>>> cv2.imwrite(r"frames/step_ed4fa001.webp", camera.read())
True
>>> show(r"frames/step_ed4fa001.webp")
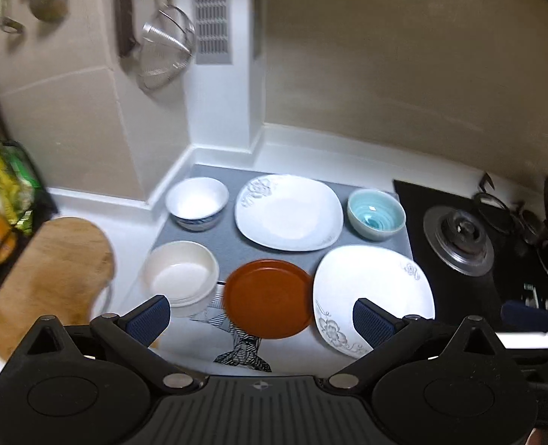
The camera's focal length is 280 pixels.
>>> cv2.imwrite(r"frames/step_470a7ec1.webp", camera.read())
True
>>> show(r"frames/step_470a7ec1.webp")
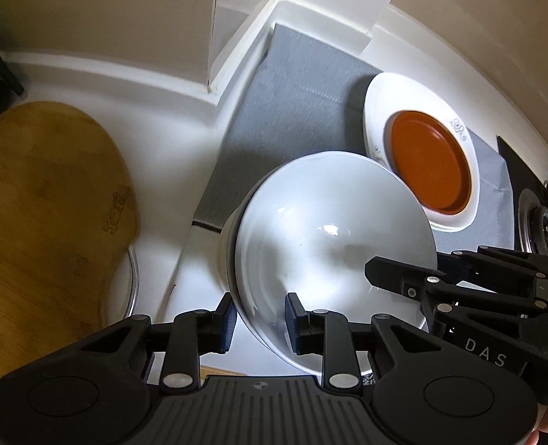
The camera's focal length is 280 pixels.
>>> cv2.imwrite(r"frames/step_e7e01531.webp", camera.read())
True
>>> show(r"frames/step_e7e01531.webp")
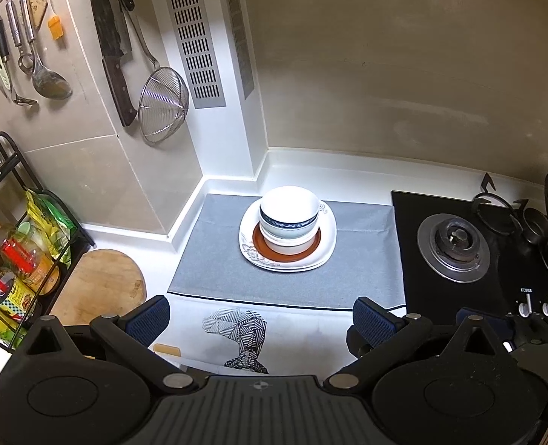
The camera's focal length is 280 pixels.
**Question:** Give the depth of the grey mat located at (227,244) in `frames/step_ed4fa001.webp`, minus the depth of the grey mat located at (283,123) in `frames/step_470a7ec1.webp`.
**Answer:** 20.7 cm.

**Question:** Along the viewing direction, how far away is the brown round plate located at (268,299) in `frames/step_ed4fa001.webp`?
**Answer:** 42.2 cm.

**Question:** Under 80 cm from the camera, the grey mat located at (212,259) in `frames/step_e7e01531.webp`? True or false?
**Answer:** True.

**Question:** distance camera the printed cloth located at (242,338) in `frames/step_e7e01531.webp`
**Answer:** 47.9 cm.

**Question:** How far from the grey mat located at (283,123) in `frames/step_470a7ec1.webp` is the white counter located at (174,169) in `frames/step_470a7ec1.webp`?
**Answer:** 12.8 cm.

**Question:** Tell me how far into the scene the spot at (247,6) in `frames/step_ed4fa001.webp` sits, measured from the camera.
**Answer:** 40.3 cm.

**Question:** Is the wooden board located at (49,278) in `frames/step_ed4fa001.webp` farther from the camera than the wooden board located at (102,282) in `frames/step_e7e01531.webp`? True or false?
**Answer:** False.

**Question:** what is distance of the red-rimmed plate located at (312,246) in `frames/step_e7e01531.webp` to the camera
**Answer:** 58.4 cm.

